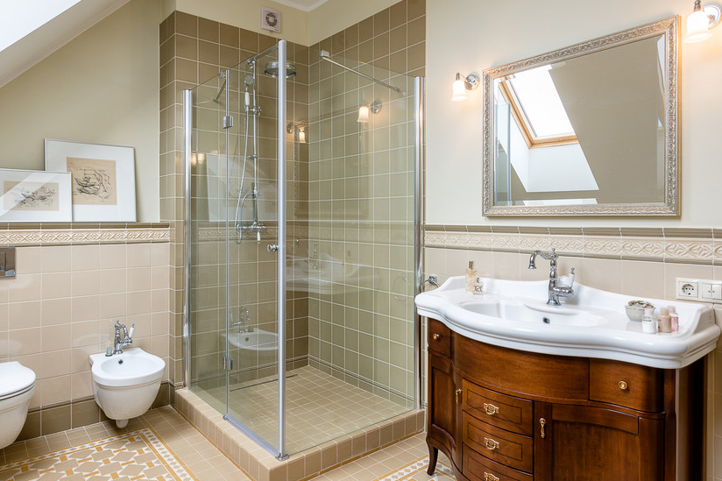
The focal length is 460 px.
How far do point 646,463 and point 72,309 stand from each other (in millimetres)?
2888

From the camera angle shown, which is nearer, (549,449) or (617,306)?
(549,449)

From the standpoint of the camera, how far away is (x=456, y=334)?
1.98 m

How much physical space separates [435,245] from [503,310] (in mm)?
658

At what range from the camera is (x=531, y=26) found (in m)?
2.26

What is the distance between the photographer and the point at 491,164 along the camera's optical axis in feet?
7.83

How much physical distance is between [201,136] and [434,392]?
2.01m

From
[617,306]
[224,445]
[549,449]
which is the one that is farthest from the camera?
[224,445]

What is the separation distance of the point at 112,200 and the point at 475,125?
2.23 m

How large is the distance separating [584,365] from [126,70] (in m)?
3.04

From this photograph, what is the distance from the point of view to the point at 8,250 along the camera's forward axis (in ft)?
8.03

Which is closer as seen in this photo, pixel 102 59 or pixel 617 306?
pixel 617 306

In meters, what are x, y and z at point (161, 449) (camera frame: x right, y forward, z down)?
(-1.09, 2.46, 1.14)

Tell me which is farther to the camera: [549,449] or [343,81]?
[343,81]

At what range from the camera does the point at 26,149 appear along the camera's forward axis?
2.58 metres

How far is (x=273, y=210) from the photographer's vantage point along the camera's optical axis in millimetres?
2268

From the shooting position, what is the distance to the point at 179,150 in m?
2.93

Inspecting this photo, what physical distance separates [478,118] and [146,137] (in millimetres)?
2112

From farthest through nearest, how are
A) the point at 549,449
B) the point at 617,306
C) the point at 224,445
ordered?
1. the point at 224,445
2. the point at 617,306
3. the point at 549,449

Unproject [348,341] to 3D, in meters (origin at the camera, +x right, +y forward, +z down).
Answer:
(-0.08, 2.77, 0.60)

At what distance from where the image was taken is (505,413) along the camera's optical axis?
174 cm

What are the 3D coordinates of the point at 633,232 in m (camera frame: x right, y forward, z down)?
(1.10, 1.93, -0.03)

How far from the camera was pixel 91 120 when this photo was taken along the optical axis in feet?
9.20
